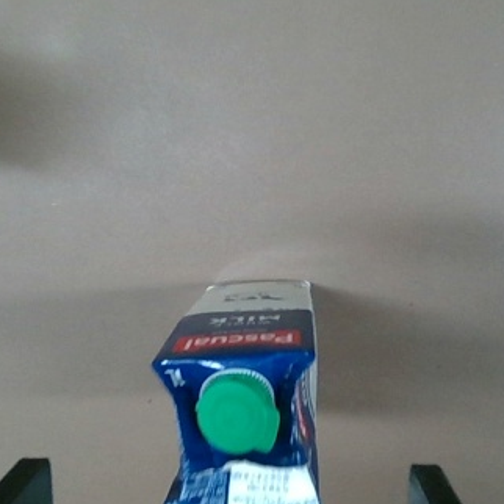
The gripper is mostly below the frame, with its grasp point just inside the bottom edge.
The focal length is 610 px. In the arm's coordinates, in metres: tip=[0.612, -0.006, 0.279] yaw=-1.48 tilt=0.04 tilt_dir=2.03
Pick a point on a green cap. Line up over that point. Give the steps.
Green cap: at (238, 414)
Where the gripper would land: (250, 401)
Error right in the image ≈ -0.006 m
Error up in the image ≈ -0.006 m
Image right, in the arm's axes = (cos(yaw), sin(yaw)) = (cos(-1.48), sin(-1.48)) = (0.091, -0.996)
Image up, in the arm's axes = (-sin(yaw), cos(yaw)) = (0.996, 0.091)
Move = error right · image right + error up · image up = -0.006 · (0.091, -0.996) + (-0.006) · (0.996, 0.091) = (-0.007, 0.005) m
Target = tip + move = (0.612, -0.006) + (-0.007, 0.005) = (0.605, -0.001) m
Length of the move = √((-0.007)² + 0.005²) = 0.009 m
Lined up already (within 0.02 m)? 0.009 < 0.02, so yes
